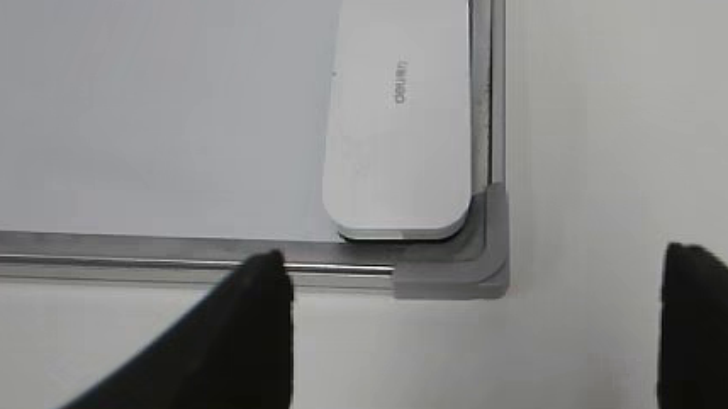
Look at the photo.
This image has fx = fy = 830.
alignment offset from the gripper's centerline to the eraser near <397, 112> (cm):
left: 3.1, then down: 7.8
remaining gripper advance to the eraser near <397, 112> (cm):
25.6
